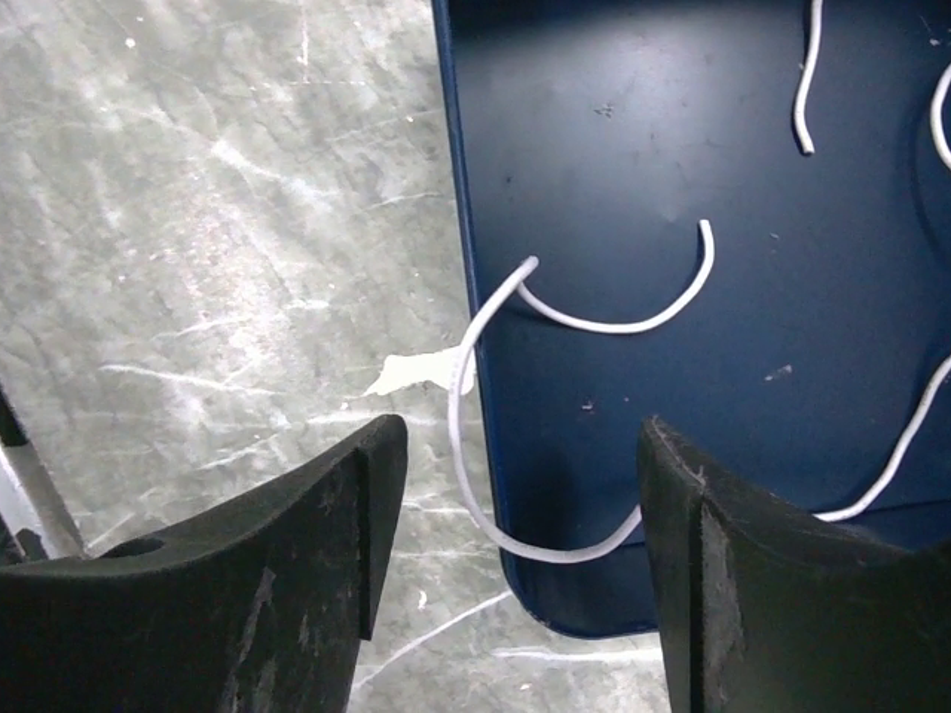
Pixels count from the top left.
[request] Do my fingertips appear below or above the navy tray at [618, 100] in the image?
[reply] below
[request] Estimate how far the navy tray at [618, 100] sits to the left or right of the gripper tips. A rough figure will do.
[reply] 0.03 m right
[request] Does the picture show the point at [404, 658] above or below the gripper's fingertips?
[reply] below
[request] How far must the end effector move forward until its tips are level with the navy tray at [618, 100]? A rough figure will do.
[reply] 0.11 m
